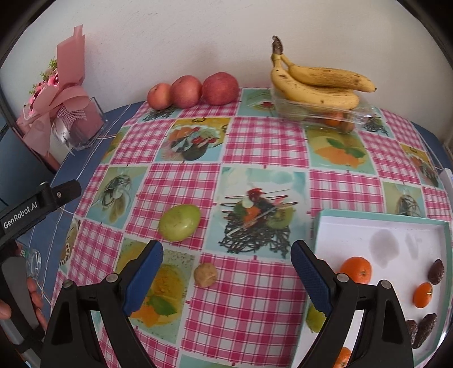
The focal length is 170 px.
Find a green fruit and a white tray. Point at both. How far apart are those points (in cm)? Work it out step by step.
Green fruit: at (180, 221), depth ~ 17.8 cm
White tray: at (345, 234), depth ~ 16.6 cm
Gap in the image plane ~ 19.0 cm
Depth gap = 17.8 - 16.6 = 1.2 cm
Distance = sqrt(gap in the image plane**2 + depth gap**2) = sqrt(19.0**2 + 1.2**2) = 19.0 cm
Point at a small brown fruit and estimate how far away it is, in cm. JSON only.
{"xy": [205, 274], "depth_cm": 15.7}
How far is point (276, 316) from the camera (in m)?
0.141
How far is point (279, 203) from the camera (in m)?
0.204
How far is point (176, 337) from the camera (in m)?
0.140
